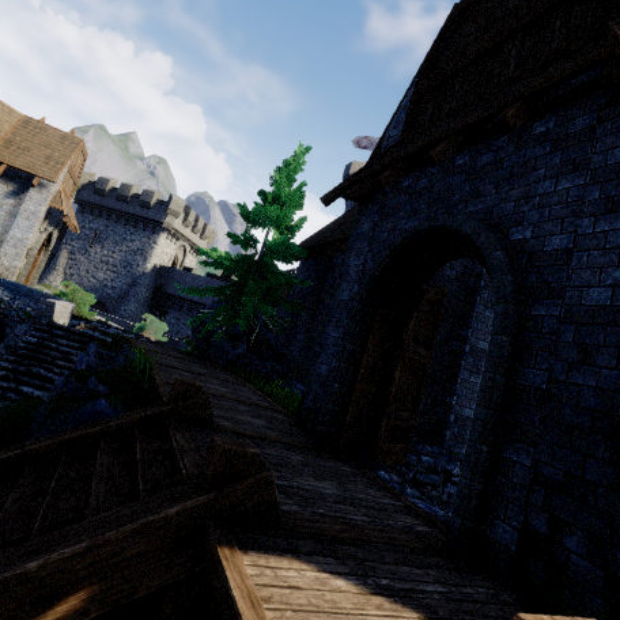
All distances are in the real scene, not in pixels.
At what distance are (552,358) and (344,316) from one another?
453cm

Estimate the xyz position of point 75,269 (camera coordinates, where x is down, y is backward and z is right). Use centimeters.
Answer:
(-419, -4376, -2314)

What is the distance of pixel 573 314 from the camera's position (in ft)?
13.5

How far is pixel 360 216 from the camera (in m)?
9.17

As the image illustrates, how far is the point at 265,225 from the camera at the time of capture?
16.8m

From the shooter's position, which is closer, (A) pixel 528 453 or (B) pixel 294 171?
(A) pixel 528 453

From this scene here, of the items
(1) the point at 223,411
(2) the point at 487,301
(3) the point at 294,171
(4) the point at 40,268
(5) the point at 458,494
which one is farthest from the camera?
(4) the point at 40,268

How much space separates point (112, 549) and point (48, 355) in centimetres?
1231

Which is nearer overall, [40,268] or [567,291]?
[567,291]

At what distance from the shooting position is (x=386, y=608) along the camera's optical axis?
3.10 meters

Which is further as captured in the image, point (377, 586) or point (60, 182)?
point (60, 182)

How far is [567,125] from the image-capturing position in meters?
4.83

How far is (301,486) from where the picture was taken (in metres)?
5.18

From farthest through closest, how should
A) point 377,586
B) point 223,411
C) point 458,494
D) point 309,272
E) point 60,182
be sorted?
point 60,182, point 309,272, point 223,411, point 458,494, point 377,586

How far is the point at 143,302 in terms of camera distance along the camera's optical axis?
141 feet

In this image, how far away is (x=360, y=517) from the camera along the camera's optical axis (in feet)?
15.6

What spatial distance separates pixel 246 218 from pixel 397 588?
15.4 m

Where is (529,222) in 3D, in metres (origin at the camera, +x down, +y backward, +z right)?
(-1.05, -4.96, 2.60)

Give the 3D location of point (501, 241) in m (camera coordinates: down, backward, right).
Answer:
(-0.85, -5.16, 2.33)

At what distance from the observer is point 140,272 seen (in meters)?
43.0

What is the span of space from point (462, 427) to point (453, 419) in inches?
12.7

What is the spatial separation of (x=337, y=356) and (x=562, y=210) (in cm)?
430

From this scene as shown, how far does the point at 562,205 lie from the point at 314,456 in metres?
4.84
